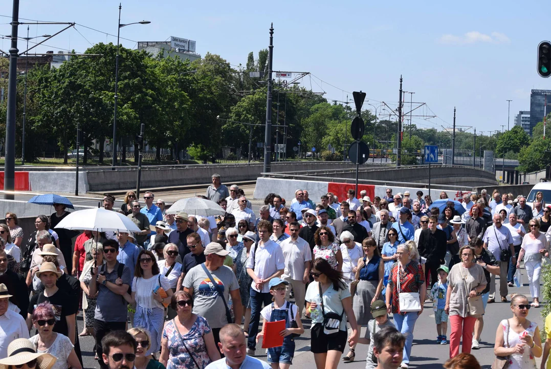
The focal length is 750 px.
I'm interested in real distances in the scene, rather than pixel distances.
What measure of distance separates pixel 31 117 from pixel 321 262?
6414 centimetres

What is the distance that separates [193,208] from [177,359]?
7.42 meters

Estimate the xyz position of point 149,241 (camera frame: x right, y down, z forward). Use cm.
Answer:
(-227, 102, 1345)

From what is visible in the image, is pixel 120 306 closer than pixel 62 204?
Yes

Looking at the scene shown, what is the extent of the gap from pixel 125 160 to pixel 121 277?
209 ft

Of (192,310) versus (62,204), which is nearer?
(192,310)

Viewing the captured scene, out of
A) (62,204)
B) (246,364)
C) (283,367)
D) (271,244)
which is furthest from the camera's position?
(62,204)

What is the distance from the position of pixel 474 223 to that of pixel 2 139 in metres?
67.2

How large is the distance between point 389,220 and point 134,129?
5378 cm

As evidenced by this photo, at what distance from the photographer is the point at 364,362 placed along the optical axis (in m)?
9.31

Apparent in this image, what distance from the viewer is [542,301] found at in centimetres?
1411

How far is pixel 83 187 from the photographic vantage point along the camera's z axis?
3544 cm

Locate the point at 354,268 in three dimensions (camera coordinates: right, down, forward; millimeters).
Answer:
(1144, 1214, 10781)

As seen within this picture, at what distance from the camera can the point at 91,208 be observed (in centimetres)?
1036

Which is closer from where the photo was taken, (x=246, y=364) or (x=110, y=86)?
(x=246, y=364)

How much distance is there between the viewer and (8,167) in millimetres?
21031

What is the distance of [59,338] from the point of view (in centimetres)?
606

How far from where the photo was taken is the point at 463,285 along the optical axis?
894cm

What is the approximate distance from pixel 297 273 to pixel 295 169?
5911 cm

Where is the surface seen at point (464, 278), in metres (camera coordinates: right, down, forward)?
(2.28, 1.13, 9.02)

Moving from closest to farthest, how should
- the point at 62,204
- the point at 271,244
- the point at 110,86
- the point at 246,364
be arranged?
the point at 246,364 < the point at 271,244 < the point at 62,204 < the point at 110,86

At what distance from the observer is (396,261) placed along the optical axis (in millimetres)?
9523

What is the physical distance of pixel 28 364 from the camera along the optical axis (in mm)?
4758
